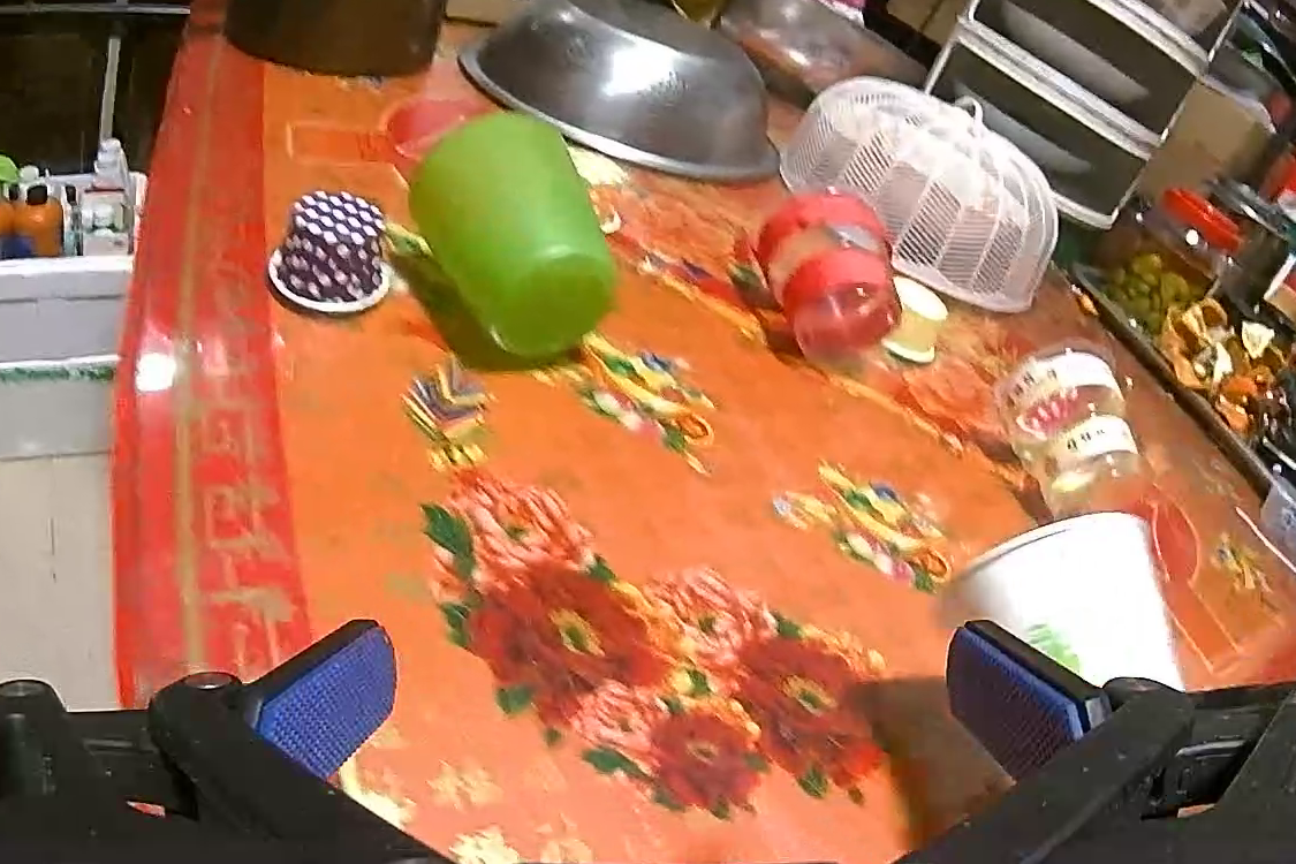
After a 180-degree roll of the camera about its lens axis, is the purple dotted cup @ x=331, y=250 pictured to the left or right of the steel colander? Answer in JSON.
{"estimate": "right"}
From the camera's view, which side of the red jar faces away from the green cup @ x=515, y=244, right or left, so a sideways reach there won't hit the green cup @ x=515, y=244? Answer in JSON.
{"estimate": "right"}
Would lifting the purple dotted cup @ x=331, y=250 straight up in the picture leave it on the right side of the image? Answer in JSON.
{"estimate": "no"}
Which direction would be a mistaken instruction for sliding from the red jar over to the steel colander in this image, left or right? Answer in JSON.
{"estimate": "right"}
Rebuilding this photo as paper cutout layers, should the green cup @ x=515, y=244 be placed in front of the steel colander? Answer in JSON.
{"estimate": "yes"}
